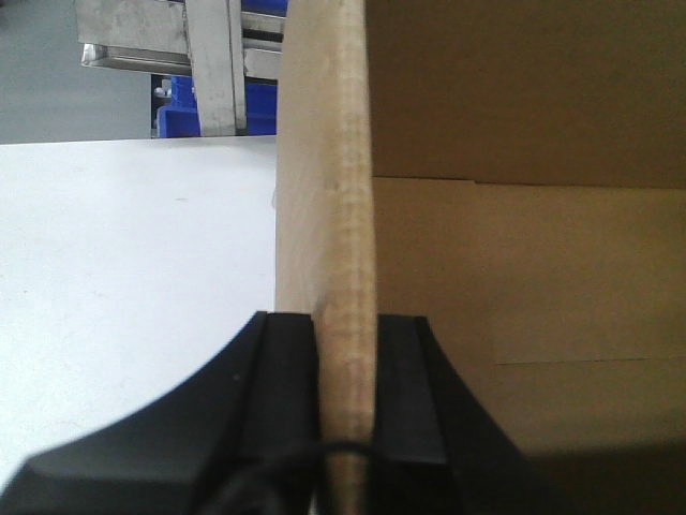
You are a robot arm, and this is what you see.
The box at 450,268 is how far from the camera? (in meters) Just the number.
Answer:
0.361
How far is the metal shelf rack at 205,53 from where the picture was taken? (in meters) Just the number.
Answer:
0.611
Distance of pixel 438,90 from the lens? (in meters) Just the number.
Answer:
0.262
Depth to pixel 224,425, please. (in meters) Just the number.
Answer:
0.069
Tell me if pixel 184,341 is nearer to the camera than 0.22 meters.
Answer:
No
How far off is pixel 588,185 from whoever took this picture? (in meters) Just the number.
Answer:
0.410
